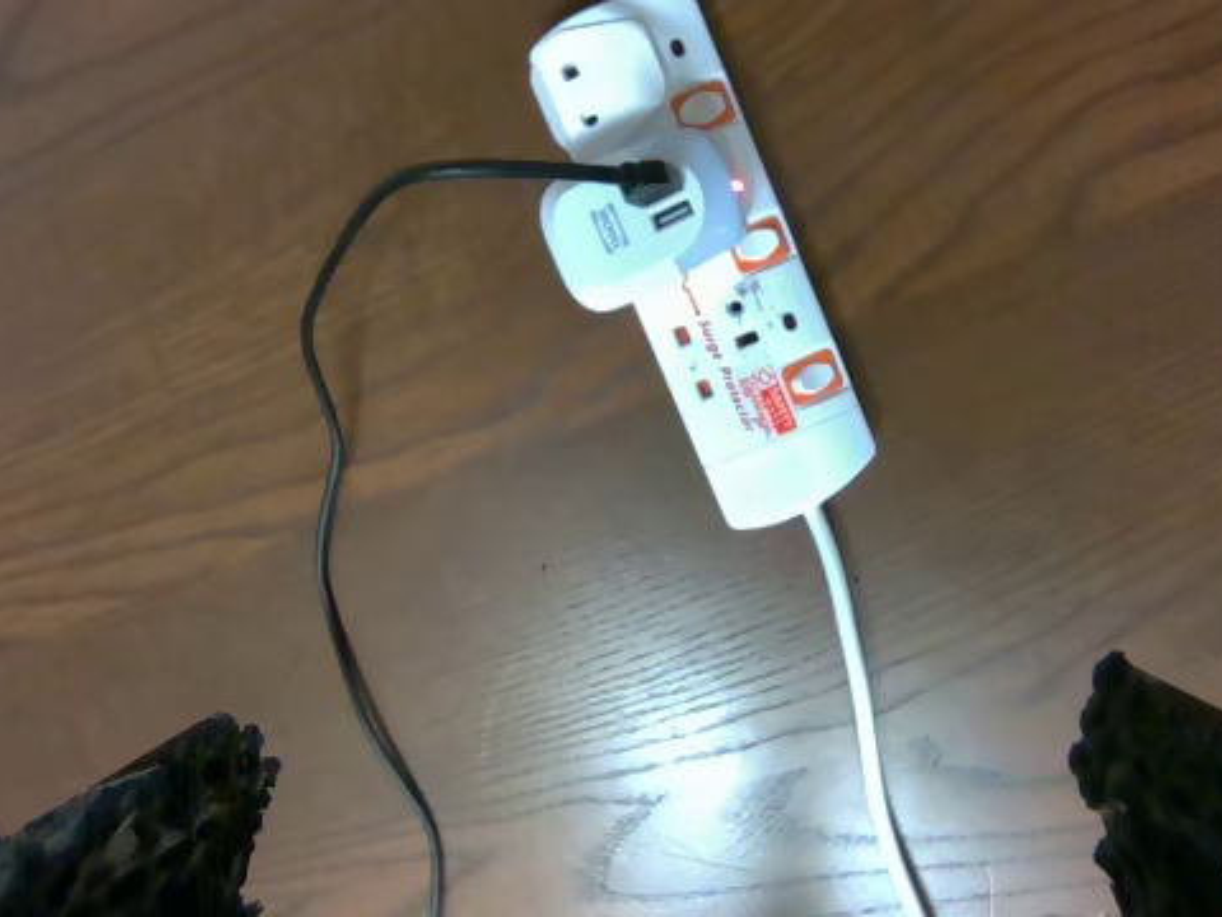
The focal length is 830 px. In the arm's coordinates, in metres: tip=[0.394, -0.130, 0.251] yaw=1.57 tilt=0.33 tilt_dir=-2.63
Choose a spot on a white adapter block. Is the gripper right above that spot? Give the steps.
White adapter block: at (630, 77)
Going straight down, the gripper lands at: (739, 462)
Gap right in the image ≈ -0.042 m
Gap up in the image ≈ 0.142 m
Image right, in the arm's axes = (cos(yaw), sin(yaw)) = (cos(1.57), sin(1.57)) = (0.001, 1.000)
Image up, in the arm's axes = (-sin(yaw), cos(yaw)) = (-1.000, 0.001)
Move = gap right × image right + gap up × image up = -0.042 × (0.001, 1.000) + 0.142 × (-1.000, 0.001) = (-0.142, -0.042) m
Target = tip + move = (0.394, -0.130) + (-0.142, -0.042) = (0.252, -0.172) m
Distance to move = √((-0.142)² + (-0.042)²) = 0.148 m
Lined up (within 0.02 m)? 0.148 ≥ 0.02, so no
